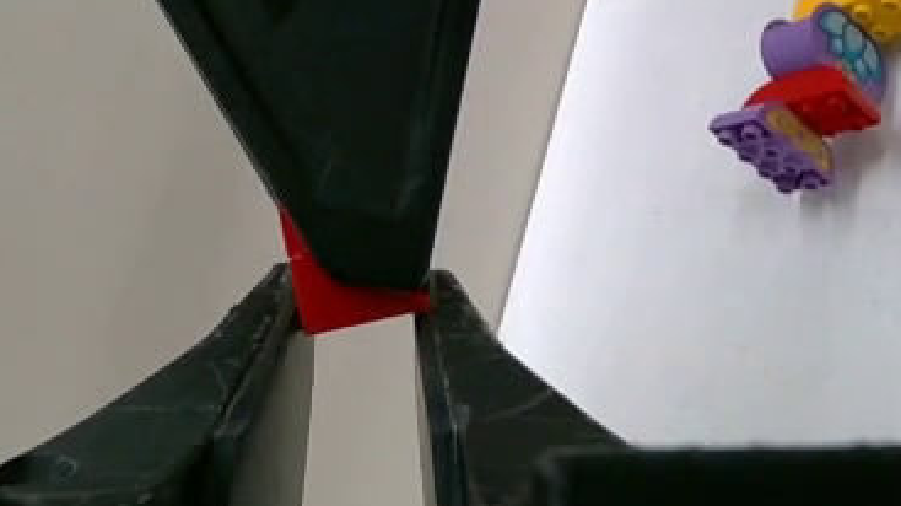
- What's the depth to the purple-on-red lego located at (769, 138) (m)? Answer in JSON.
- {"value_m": 0.482}
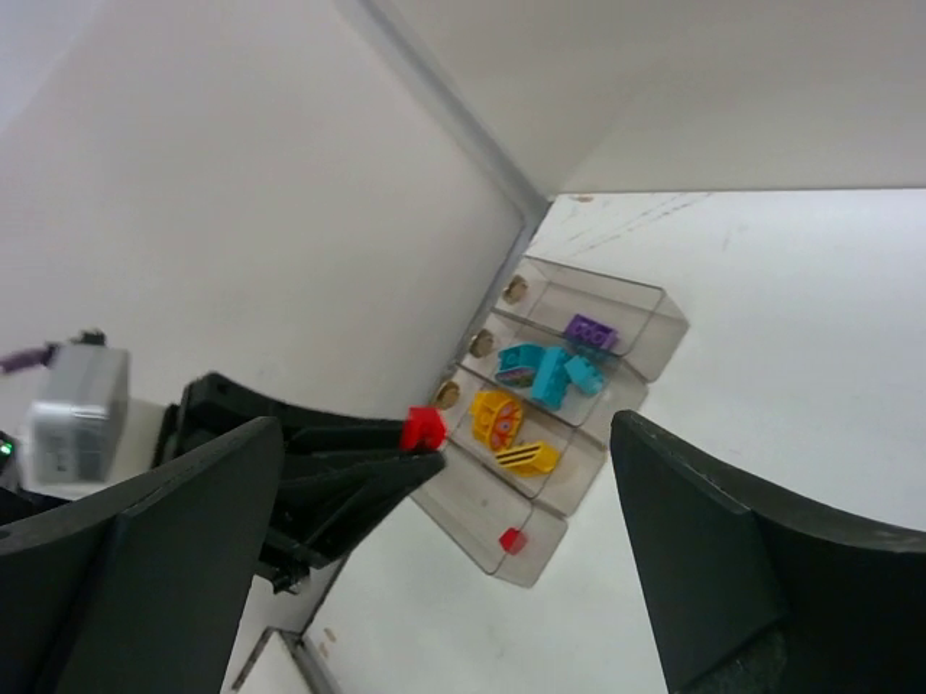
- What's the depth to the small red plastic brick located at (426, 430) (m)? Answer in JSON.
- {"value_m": 0.313}
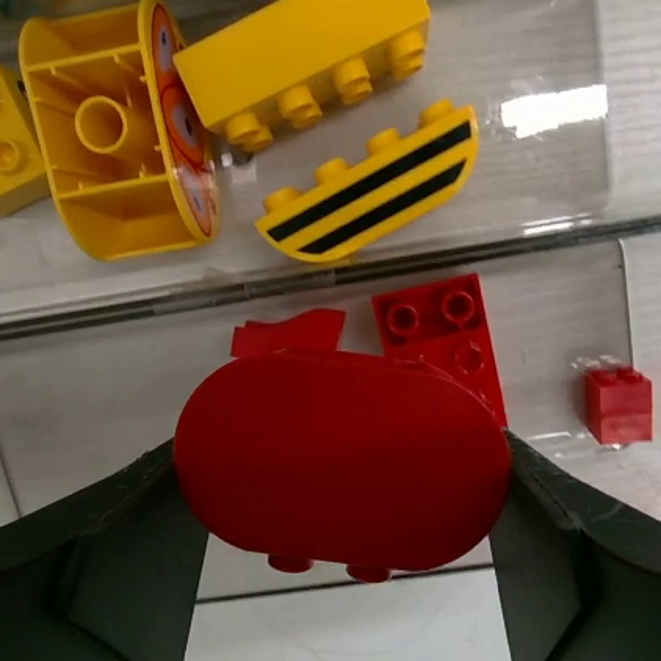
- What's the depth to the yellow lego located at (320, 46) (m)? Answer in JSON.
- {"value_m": 0.149}
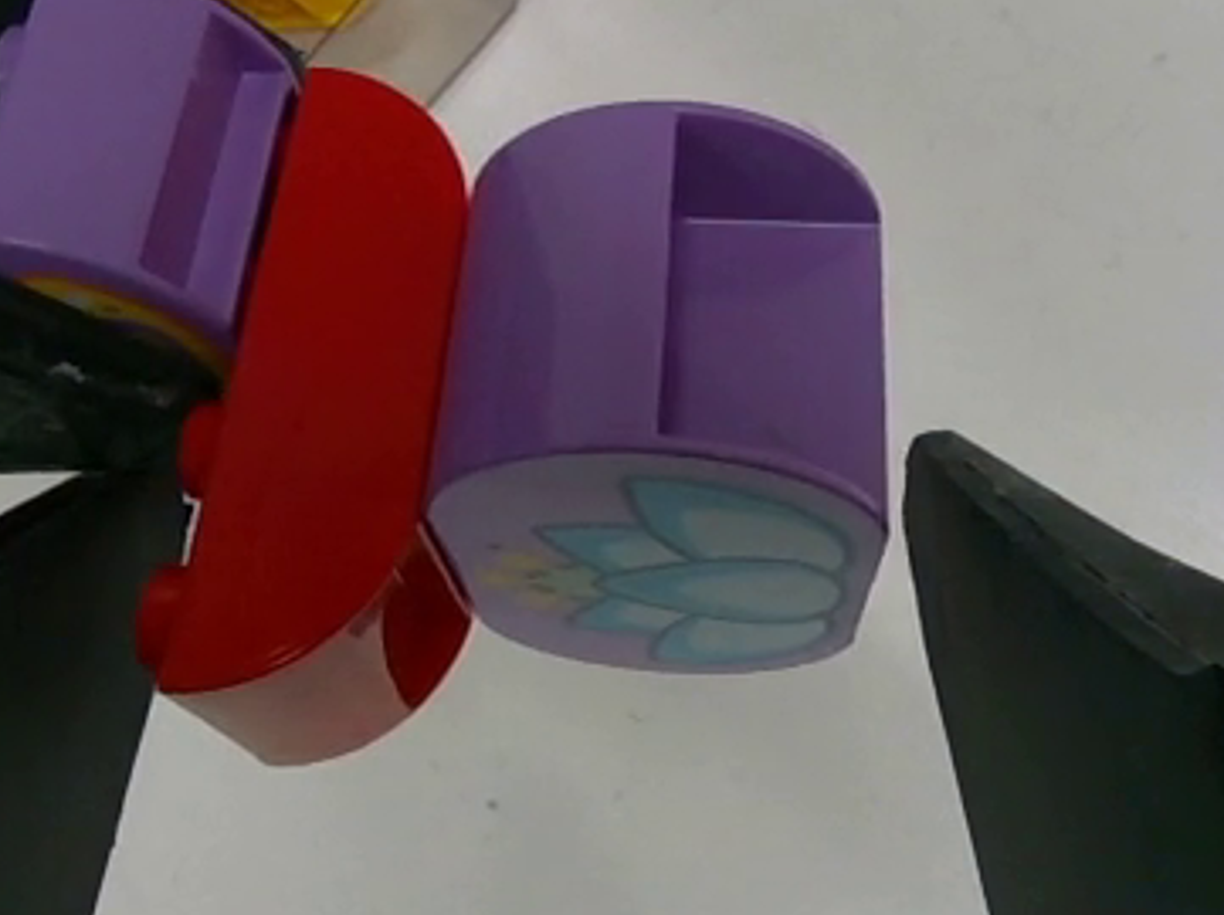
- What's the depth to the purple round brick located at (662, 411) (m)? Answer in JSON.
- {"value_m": 0.100}
